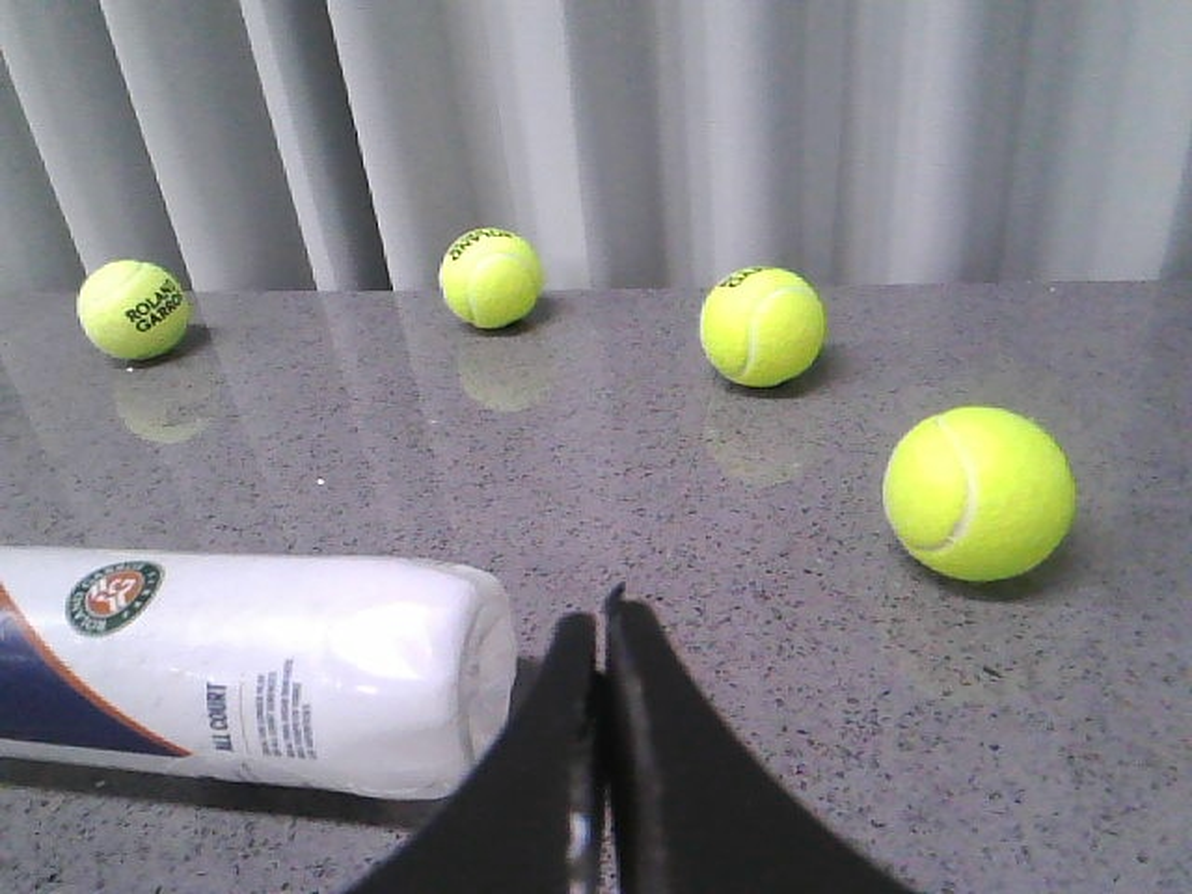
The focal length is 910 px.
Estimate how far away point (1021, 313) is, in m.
0.55
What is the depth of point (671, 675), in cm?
9.5
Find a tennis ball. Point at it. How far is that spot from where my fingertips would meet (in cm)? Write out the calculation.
Where the fingertips would meet: pixel (608, 675), depth ≈ 11.7 cm
Tennis ball: pixel (978, 488), depth ≈ 32.0 cm
Ahead = object depth − fingertip depth = 32.0 − 11.7 = 20.3 cm
Right of the fingertips ≈ 13.0 cm
Down from the fingertips ≈ -1.0 cm
Straight-line distance = √(ahead² + right² + down²) = √(20.3² + 13.0² + (-1.0)²) = 24.1 cm
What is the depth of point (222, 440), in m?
0.52
